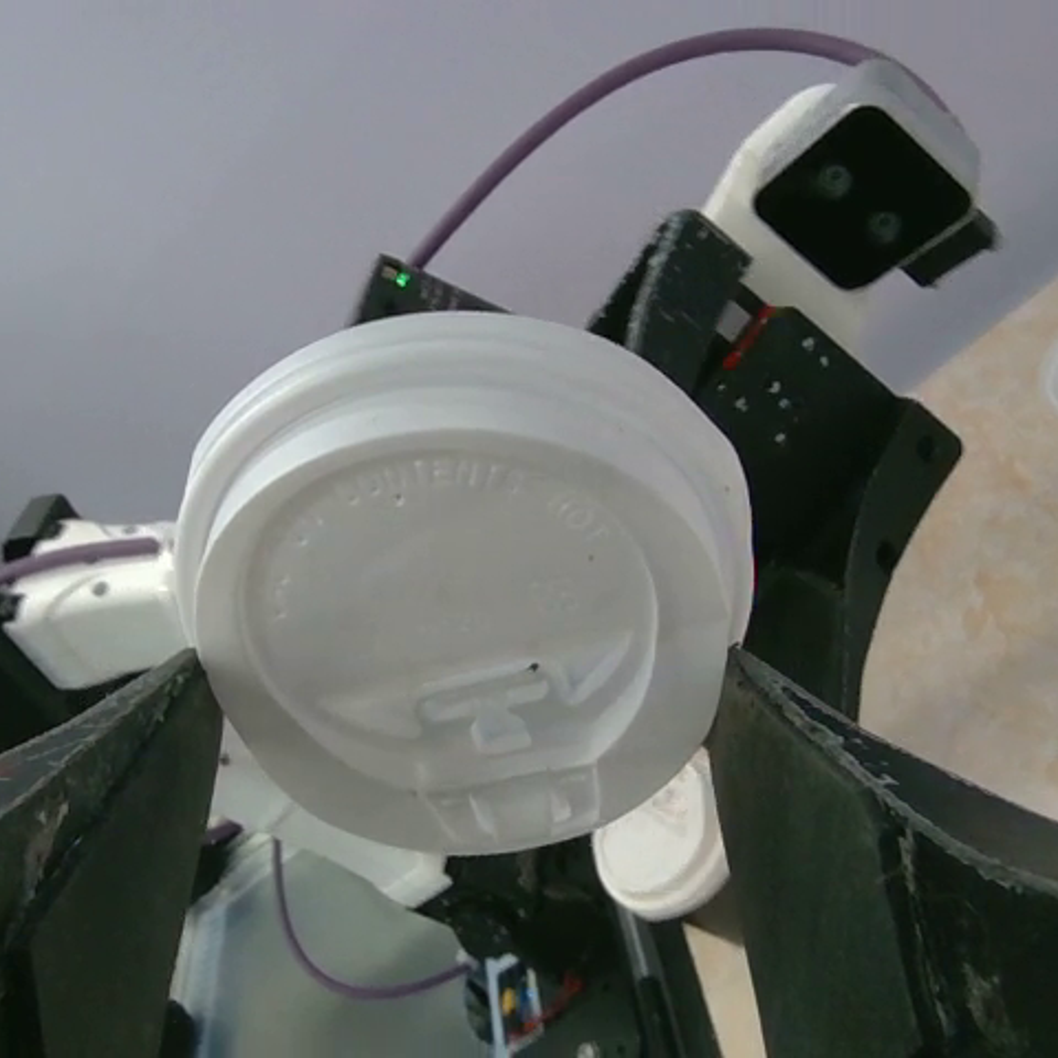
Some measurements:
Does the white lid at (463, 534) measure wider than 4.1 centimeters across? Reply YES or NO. YES
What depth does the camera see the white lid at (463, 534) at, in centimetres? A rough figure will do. About 13 centimeters.
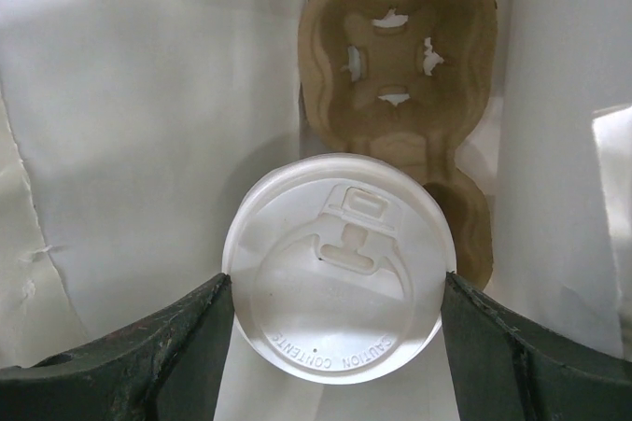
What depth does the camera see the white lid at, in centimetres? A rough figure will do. About 14 centimeters.
